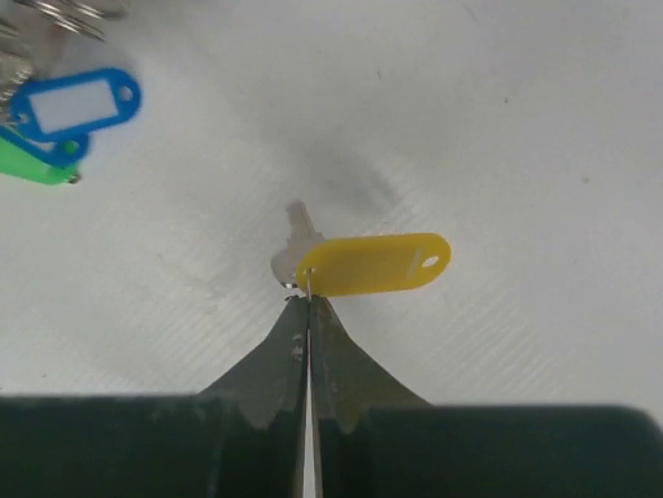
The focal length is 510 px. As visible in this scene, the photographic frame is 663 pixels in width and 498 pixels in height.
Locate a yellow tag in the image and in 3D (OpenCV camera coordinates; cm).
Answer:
[374,263], at (1.2, 0.4, 14.7)

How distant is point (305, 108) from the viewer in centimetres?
20.7

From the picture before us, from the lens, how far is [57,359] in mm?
225

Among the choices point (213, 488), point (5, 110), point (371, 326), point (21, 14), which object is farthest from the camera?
point (371, 326)

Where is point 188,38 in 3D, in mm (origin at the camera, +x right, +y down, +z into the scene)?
(-57, -85, 201)

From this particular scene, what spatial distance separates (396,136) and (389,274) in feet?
0.262

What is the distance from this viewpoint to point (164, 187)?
0.694 ft

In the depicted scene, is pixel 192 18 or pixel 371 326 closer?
pixel 192 18

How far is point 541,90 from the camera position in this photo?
0.209m

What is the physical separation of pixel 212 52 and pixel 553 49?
138 mm

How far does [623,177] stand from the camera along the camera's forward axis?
8.53 inches

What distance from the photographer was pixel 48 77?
0.200 meters

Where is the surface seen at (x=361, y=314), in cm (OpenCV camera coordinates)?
(1.3, 2.9, 22.5)

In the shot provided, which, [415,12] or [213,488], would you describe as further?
[415,12]

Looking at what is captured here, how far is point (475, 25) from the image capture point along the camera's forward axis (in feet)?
0.667

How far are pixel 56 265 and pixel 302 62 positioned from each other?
0.137 m

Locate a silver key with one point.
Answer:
(295, 237)

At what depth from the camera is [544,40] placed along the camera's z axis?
205 mm

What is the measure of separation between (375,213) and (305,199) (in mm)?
30
